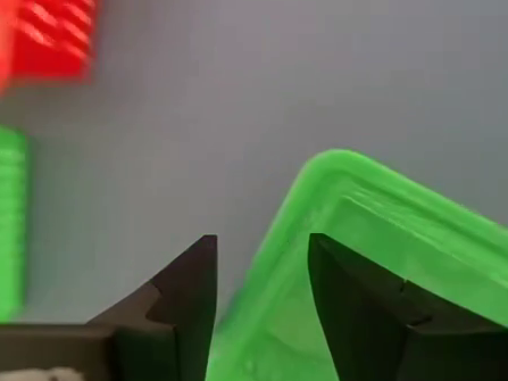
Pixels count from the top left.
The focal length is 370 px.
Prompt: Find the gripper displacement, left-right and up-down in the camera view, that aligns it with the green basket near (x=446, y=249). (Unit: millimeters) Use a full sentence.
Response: Aligning the claw with the green basket near (x=446, y=249) in the tool frame takes 65 mm right and 11 mm down.

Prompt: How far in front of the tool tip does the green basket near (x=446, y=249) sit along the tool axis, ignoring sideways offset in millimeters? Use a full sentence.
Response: Ignoring sideways offset, the green basket near (x=446, y=249) is ahead of the fingertips along the gripper's axis by 16 mm.

